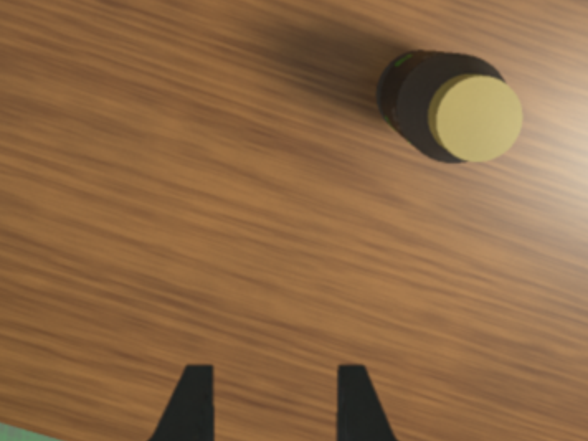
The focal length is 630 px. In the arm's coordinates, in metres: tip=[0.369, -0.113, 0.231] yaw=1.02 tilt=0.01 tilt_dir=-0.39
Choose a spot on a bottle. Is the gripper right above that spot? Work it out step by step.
Bottle: at (450, 106)
Going straight down, the gripper lands at: (280, 183)
Offset right in the image ≈ 0.059 m
Offset up in the image ≈ 0.051 m
Image right, in the arm's axes = (cos(yaw), sin(yaw)) = (cos(1.02), sin(1.02)) = (0.523, 0.852)
Image up, in the arm's axes = (-sin(yaw), cos(yaw)) = (-0.852, 0.523)
Move = offset right × image right + offset up × image up = 0.059 × (0.523, 0.852) + 0.051 × (-0.852, 0.523) = (-0.013, 0.077) m
New position = tip + move = (0.369, -0.113) + (-0.013, 0.077) = (0.356, -0.036) m
Distance to move = √((-0.013)² + 0.077²) = 0.078 m
Lined up (within 0.02 m)? 0.078 ≥ 0.02, so no
